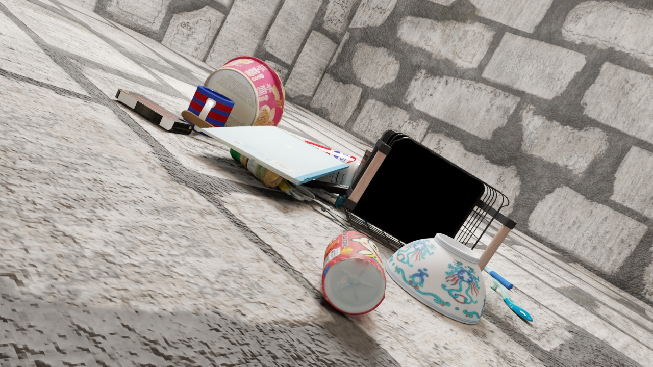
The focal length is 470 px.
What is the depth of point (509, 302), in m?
0.79
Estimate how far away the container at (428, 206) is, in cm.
75.4
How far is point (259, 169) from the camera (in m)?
0.75
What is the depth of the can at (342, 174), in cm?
94.9
